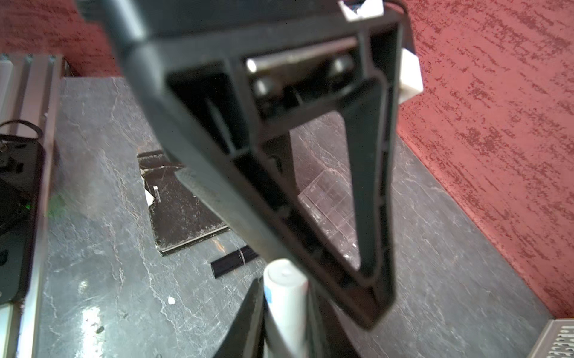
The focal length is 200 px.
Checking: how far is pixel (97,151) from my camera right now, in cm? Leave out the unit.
30.6
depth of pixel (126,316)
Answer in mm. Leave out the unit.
217
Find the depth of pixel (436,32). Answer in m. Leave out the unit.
0.471
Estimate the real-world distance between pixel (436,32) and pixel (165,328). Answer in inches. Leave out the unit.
28.5
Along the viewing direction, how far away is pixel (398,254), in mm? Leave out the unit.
353
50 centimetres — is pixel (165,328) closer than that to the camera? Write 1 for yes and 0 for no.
1
